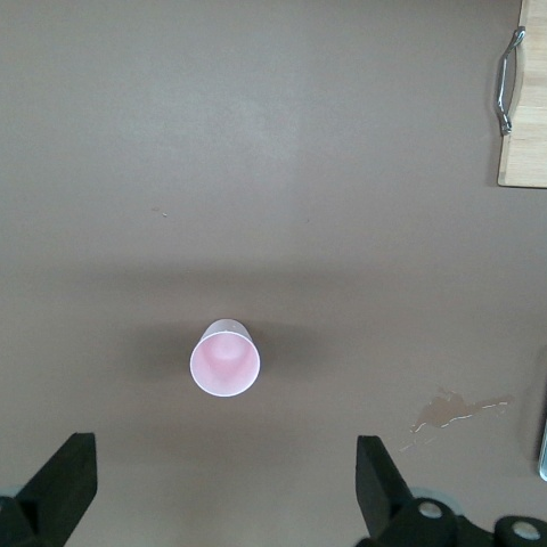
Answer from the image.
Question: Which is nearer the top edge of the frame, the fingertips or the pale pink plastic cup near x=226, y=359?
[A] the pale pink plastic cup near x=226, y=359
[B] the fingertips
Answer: A

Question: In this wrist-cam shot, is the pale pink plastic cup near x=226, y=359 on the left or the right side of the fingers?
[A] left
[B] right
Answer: A

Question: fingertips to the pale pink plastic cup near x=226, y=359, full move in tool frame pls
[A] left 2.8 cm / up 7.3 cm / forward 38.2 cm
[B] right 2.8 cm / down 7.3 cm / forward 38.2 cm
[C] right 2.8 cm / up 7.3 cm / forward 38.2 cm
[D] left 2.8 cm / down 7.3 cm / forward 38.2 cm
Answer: D

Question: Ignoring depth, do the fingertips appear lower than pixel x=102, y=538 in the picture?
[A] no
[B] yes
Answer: A

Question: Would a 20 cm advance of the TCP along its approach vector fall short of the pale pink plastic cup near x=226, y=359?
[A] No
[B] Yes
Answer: B

